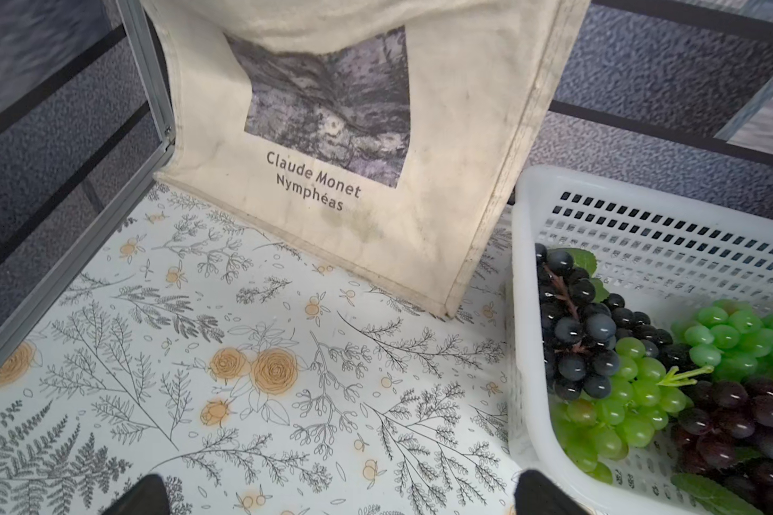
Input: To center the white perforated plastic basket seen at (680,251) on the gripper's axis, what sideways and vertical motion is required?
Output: 322 millimeters right, 38 millimeters down
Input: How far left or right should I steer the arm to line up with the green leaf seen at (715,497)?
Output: 265 millimeters right
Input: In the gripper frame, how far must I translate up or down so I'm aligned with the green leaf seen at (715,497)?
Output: 149 millimeters down
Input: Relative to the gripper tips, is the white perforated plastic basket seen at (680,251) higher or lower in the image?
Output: higher
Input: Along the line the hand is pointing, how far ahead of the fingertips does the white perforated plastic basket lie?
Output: 250 millimeters
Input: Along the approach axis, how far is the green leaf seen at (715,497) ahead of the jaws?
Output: 97 millimeters
